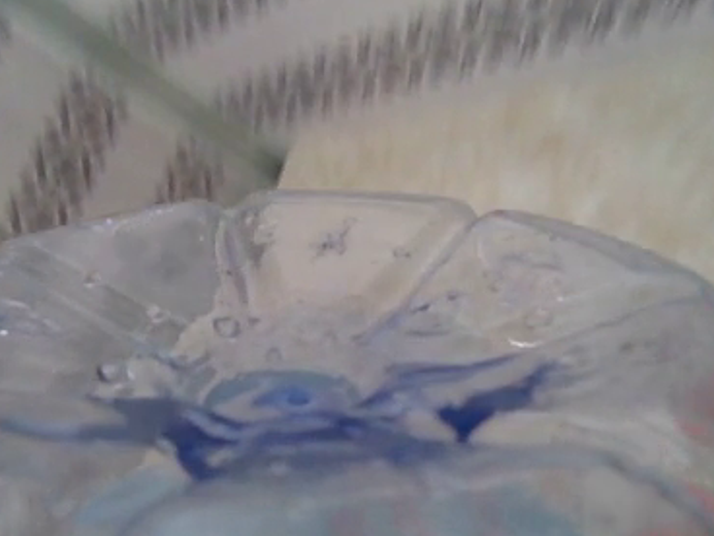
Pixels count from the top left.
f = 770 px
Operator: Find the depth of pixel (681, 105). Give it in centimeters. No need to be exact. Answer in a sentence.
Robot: From the viewpoint of this photo, pixel (681, 105) is 53 cm away.
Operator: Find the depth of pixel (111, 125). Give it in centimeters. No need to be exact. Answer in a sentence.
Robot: From the viewpoint of this photo, pixel (111, 125) is 81 cm away.
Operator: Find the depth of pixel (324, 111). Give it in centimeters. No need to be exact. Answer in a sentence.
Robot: From the viewpoint of this photo, pixel (324, 111) is 79 cm away.
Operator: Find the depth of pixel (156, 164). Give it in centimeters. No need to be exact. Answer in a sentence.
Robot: From the viewpoint of this photo, pixel (156, 164) is 85 cm away.
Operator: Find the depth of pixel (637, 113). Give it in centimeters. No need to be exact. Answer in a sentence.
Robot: From the viewpoint of this photo, pixel (637, 113) is 56 cm away.
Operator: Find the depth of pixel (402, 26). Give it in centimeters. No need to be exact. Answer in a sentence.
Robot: From the viewpoint of this photo, pixel (402, 26) is 63 cm away.
